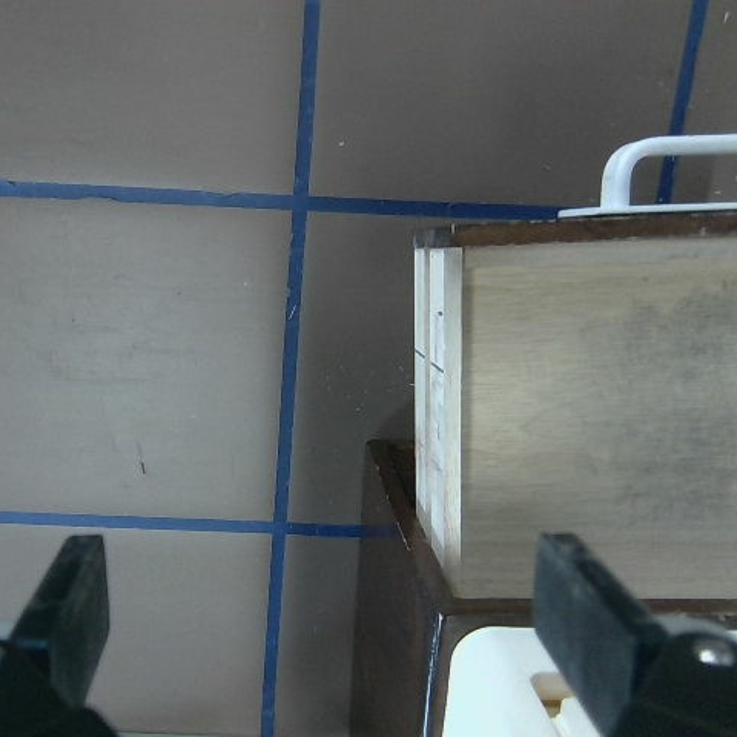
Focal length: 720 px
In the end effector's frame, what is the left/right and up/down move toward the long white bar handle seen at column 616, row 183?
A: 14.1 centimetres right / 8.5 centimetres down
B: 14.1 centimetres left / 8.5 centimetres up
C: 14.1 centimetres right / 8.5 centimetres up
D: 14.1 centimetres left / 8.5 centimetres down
C
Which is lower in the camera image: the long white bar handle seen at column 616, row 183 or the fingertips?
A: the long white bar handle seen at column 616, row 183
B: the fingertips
B
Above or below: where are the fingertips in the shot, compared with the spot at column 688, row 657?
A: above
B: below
A
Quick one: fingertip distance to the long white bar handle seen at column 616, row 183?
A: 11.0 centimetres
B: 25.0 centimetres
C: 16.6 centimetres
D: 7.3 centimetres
B
